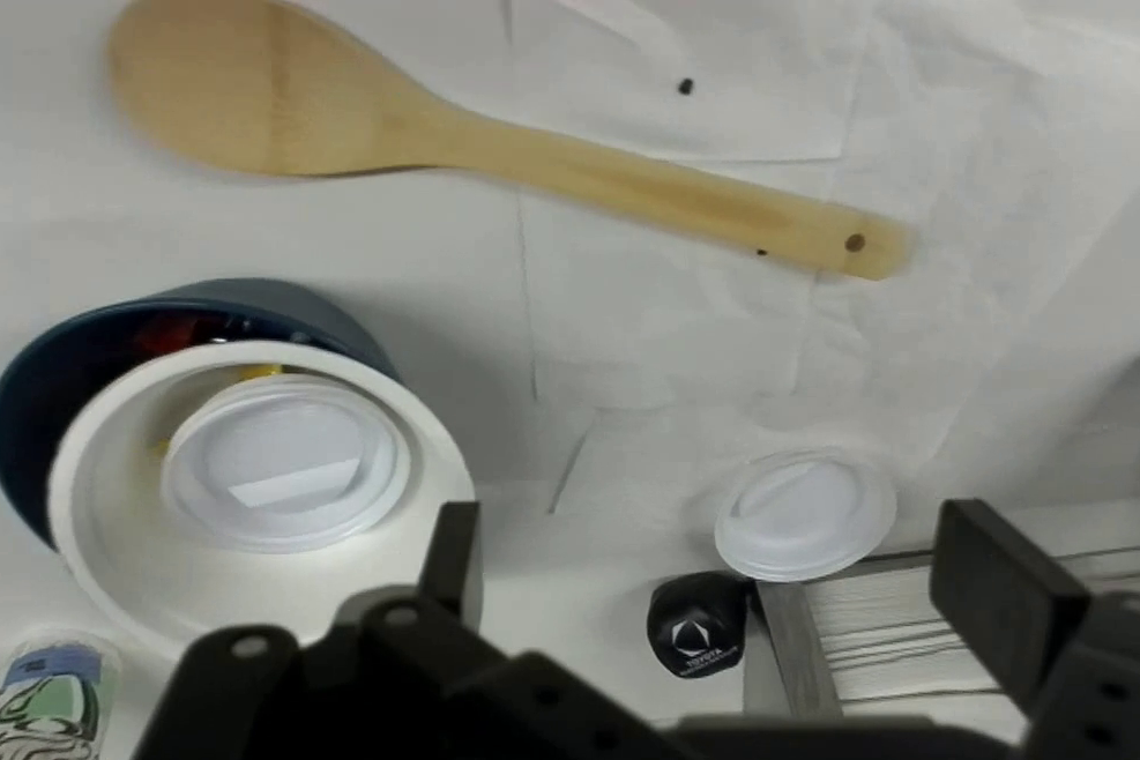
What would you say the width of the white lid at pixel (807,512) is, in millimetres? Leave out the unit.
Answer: 97
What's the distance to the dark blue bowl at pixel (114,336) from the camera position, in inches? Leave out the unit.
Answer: 12.5
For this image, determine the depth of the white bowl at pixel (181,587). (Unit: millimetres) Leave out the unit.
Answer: 352
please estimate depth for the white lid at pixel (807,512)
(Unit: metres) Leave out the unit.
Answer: 0.455
